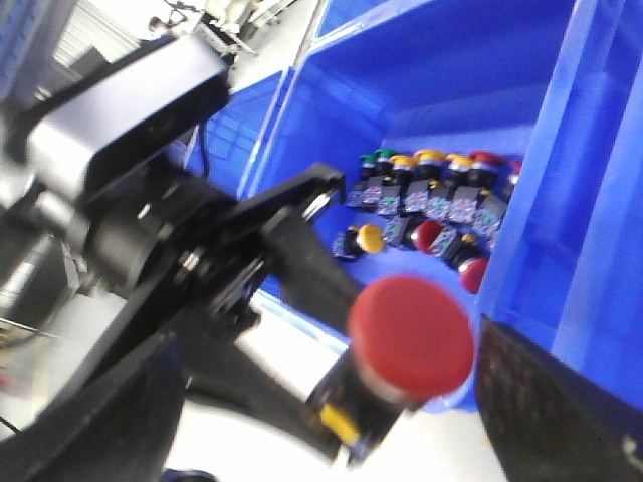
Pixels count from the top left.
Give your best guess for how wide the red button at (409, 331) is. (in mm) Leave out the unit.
36
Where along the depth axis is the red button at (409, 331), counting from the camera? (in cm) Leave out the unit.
13.9
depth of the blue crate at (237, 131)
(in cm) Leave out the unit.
106.3
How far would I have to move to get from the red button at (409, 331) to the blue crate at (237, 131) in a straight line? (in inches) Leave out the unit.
38.4
